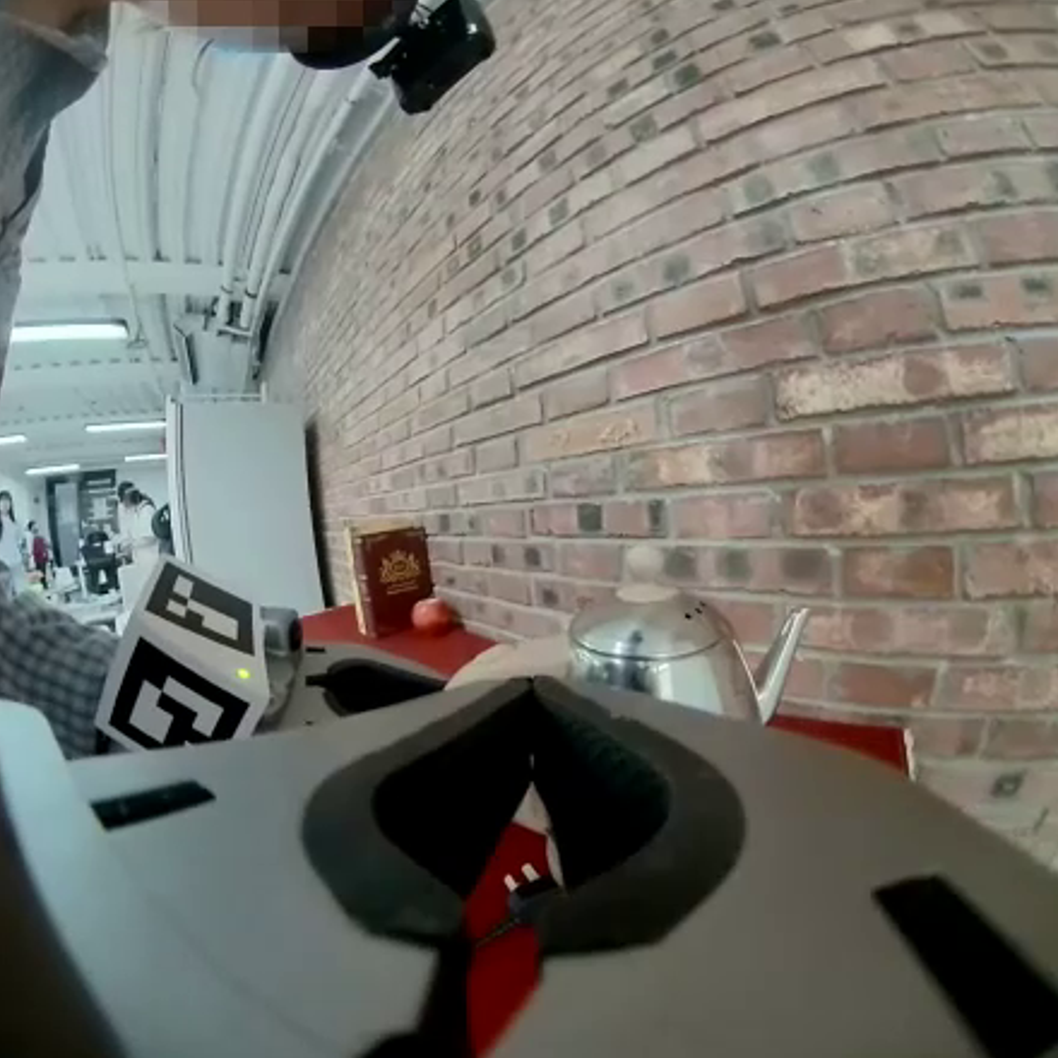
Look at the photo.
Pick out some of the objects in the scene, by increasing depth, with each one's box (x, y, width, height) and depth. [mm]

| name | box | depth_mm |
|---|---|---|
| silver metal kettle | [567, 546, 243, 178] | 175 |
| red apple | [411, 596, 43, 41] | 698 |
| dark red book | [351, 527, 82, 110] | 747 |

